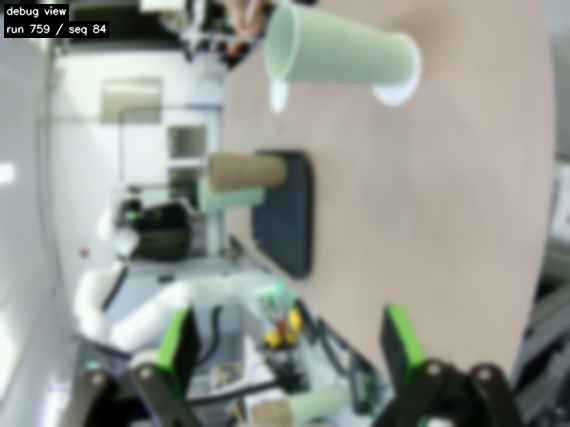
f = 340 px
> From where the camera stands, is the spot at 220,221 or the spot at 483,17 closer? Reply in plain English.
The spot at 483,17 is nearer the lens.
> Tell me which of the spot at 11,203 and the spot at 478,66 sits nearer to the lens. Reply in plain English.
It looks like the spot at 478,66 is nearer.
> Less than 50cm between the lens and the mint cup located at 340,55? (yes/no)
Yes.
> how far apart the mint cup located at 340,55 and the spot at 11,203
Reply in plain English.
Roughly 359cm in a straight line.
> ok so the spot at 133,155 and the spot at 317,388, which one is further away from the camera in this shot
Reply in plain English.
It would be the spot at 133,155.
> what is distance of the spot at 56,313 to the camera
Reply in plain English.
I'd estimate 368cm.
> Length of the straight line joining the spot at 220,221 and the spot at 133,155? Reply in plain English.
149cm
